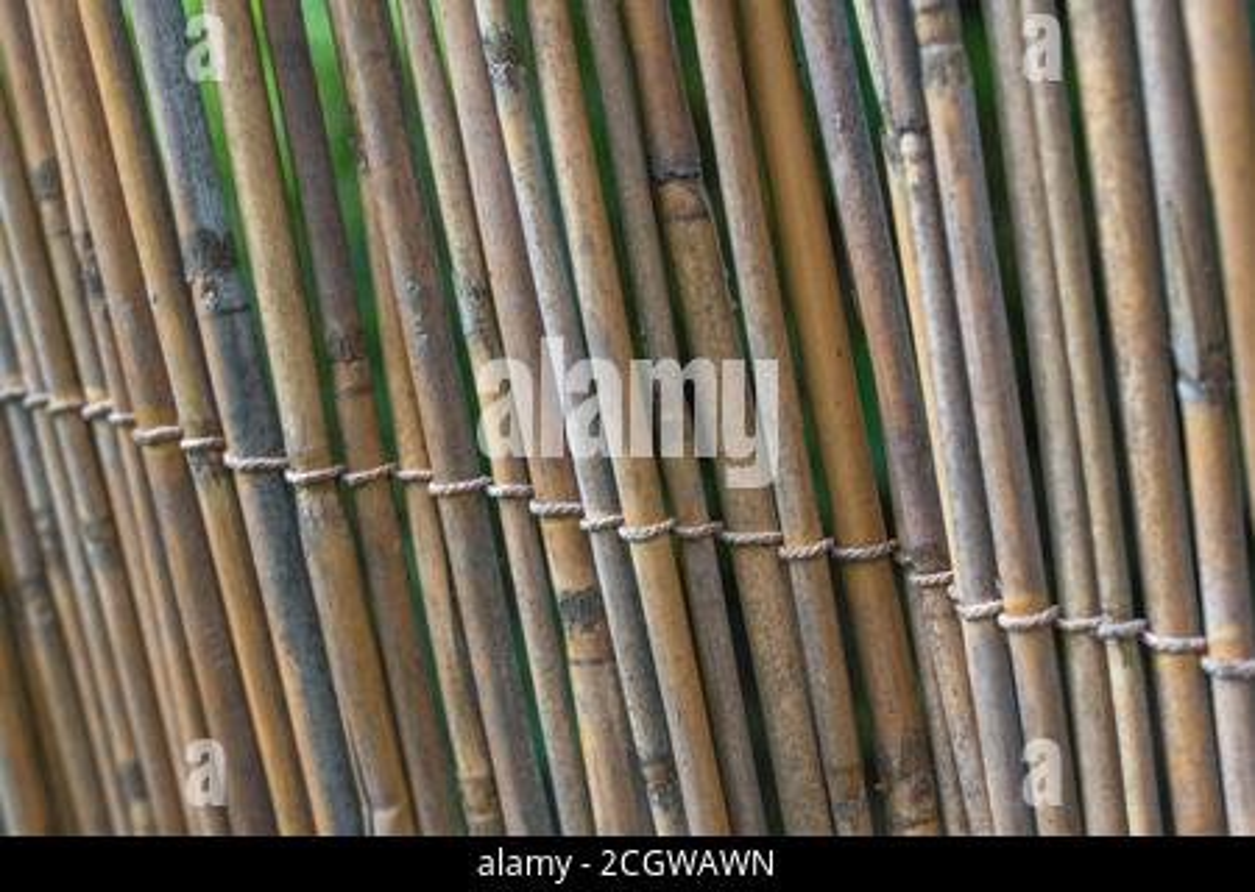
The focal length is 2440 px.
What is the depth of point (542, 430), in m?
0.50
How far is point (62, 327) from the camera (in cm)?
55.9
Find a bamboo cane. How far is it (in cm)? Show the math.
Location: (436, 564)
Edges: (363, 196), (486, 832)
Size in pixels = √((486 - 363)² + (832 - 196)²) = 648 px
Physical size ≈ 14.0 cm
Distance = focal length · physical size / size in pixels = 2440 · 14.0 / 648 = 52.7 cm
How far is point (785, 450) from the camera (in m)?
0.49
